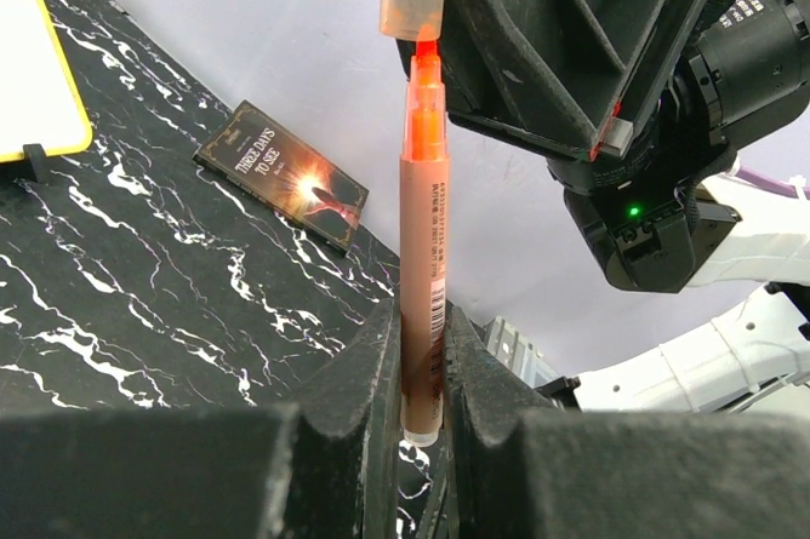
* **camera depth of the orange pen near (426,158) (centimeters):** 10.8
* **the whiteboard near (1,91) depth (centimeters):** 39.9
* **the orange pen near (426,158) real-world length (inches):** 3.7
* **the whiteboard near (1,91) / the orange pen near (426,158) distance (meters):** 0.452
